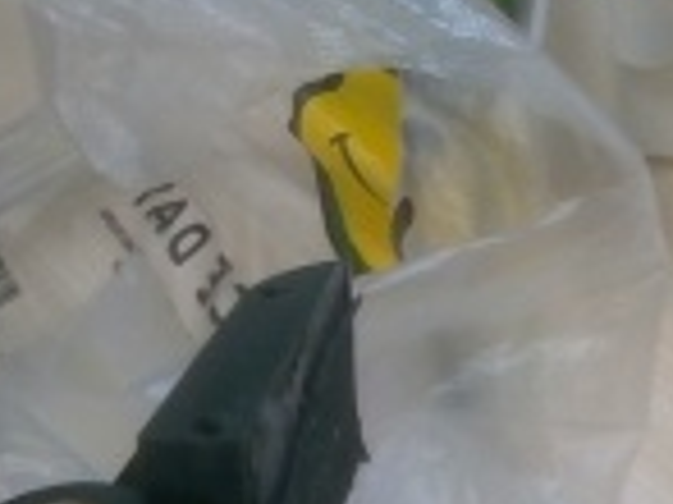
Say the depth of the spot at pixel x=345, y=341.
10.2 cm
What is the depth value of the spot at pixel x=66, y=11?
18.8 cm
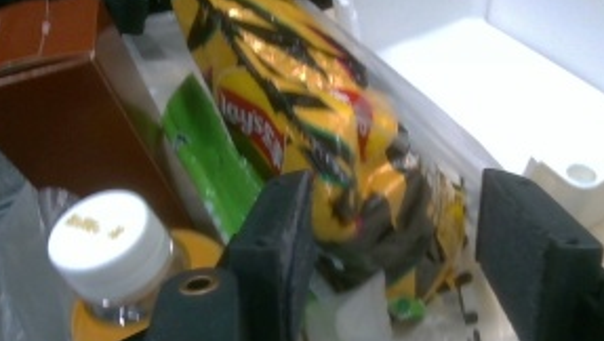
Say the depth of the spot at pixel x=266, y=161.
20.6 cm
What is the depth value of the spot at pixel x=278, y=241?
7.3 cm
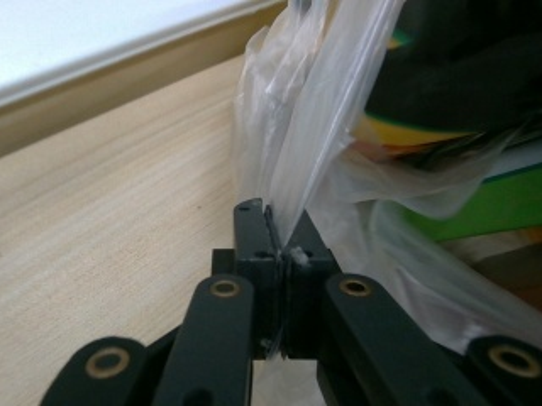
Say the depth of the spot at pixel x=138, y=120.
16.5 cm
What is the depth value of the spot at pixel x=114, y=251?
13.8 cm
